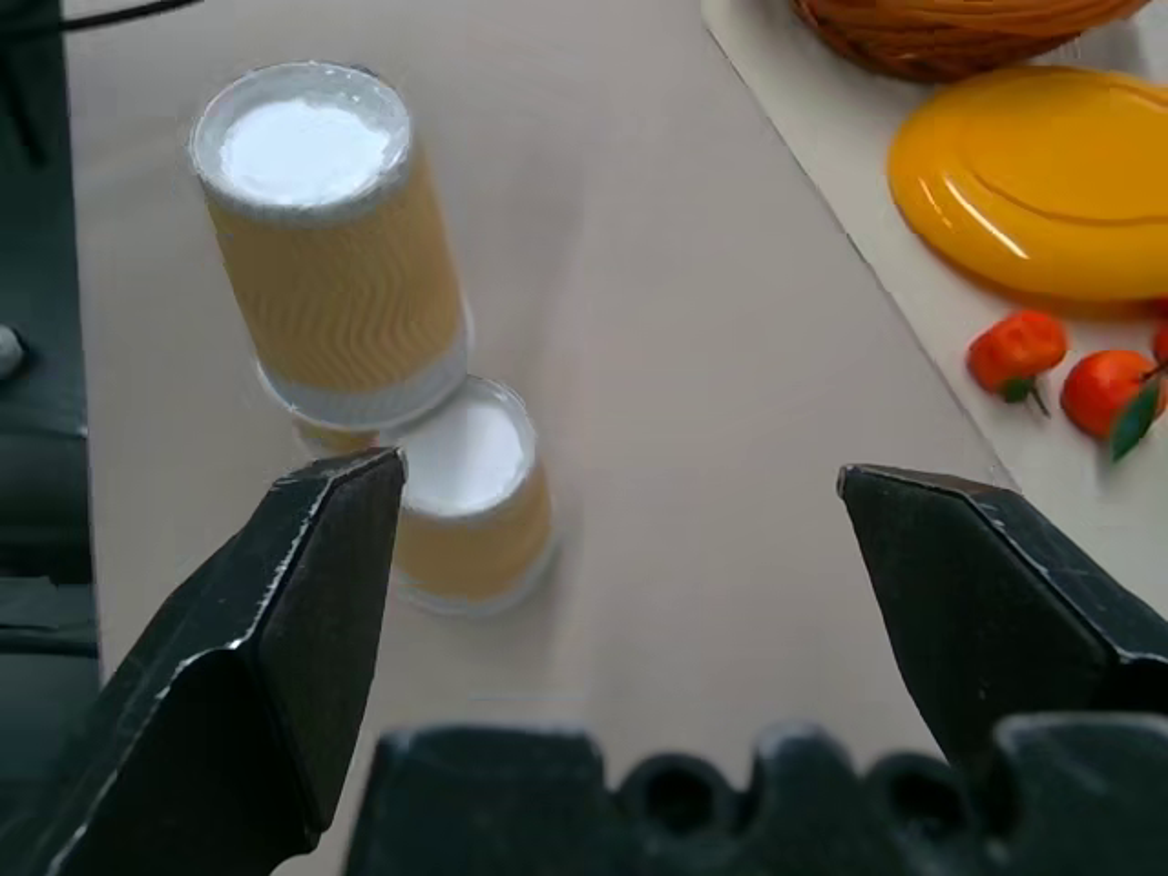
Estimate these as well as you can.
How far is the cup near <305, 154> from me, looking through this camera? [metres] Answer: 0.176 m
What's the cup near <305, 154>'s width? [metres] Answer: 0.058 m
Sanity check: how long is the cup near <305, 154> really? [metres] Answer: 0.105 m
